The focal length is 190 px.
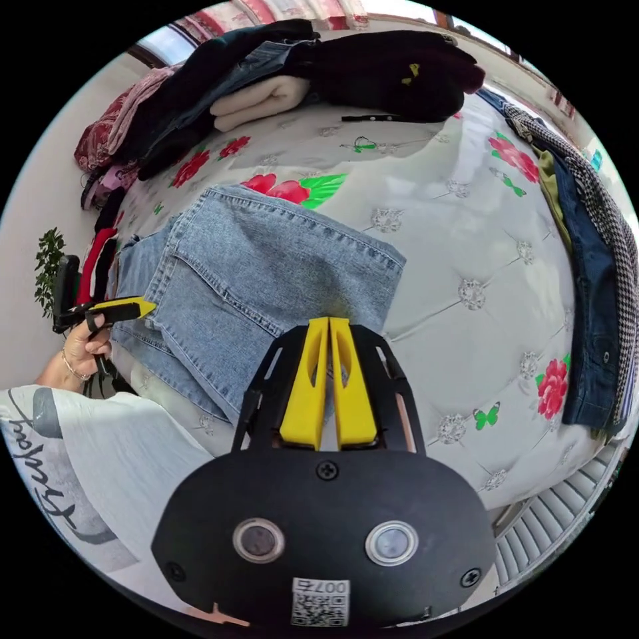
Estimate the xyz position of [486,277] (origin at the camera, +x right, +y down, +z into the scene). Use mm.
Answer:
(161, -47, 136)

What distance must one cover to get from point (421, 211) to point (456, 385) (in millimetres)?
174

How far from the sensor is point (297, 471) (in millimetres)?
44

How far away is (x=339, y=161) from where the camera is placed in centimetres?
18.6

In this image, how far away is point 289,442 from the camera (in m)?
0.06

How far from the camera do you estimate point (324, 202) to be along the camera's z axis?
7.17 inches

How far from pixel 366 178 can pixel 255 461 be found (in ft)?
0.84

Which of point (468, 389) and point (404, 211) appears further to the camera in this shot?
point (404, 211)

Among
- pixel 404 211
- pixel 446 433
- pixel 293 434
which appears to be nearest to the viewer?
pixel 293 434

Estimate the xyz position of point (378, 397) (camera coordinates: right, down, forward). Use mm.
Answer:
(23, 29, 70)

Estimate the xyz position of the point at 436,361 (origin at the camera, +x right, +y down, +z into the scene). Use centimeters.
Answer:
(10.0, 3.1, 14.2)

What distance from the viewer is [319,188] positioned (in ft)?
0.61

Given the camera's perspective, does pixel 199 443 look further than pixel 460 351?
Yes

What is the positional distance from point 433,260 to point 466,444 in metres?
0.18

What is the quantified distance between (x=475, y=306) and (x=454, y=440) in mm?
127

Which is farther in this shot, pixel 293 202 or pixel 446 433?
pixel 293 202

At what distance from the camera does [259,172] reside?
216 millimetres

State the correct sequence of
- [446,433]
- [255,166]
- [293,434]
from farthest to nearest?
[255,166], [446,433], [293,434]

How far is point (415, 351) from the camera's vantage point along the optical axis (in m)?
0.15

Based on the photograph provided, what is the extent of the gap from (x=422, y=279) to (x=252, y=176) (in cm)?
27.8

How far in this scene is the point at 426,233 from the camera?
0.15m

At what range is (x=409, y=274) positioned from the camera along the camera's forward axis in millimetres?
155
